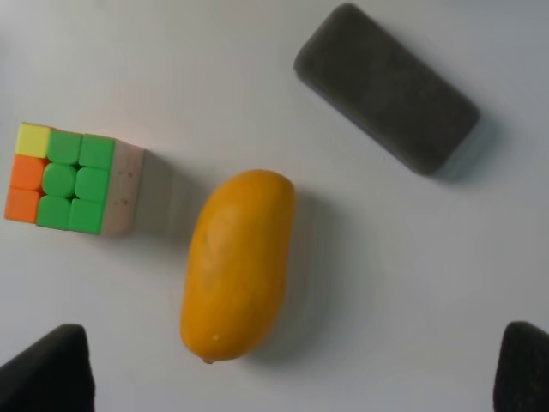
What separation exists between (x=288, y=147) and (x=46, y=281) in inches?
7.63

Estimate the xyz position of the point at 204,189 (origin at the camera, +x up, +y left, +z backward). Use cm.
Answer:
(1.2, 5.1, -36.9)

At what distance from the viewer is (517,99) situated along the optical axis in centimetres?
37.0

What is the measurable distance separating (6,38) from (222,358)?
0.262 meters

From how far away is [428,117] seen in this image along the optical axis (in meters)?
0.348

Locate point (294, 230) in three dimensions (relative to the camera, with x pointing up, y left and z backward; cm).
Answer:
(-1.7, -1.3, -37.0)

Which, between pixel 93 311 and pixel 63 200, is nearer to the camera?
pixel 63 200

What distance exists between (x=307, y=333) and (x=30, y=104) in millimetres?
251

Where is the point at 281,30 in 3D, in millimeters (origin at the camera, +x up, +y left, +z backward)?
(124, -4, -371)

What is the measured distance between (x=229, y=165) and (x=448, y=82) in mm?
163

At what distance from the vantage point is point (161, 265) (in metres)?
0.370

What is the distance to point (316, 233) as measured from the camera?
37.0 centimetres

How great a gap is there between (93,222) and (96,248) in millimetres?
81

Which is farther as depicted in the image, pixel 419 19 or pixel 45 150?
pixel 419 19

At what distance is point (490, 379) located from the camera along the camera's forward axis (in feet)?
1.217

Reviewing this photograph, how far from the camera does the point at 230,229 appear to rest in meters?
0.316

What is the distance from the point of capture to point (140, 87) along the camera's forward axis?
0.366 metres

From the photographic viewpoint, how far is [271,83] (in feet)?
1.213

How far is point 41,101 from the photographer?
0.365 metres

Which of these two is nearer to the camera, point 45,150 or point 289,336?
point 45,150

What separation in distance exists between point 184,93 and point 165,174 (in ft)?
0.193
